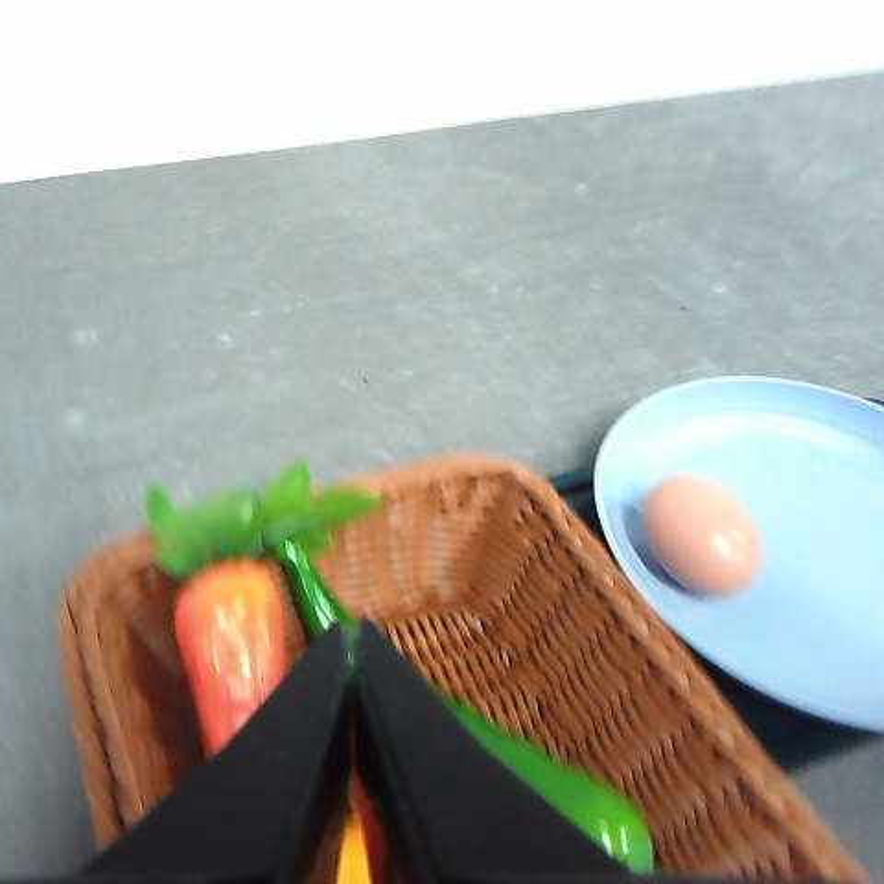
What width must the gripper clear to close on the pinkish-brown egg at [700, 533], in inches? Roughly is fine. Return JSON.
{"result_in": 2}
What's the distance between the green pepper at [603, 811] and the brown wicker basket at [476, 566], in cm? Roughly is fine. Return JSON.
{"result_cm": 12}
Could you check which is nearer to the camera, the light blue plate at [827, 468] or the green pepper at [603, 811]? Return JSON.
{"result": "green pepper"}
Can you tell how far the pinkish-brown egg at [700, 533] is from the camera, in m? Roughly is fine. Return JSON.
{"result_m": 0.38}
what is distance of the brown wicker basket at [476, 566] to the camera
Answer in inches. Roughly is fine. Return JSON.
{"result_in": 14}
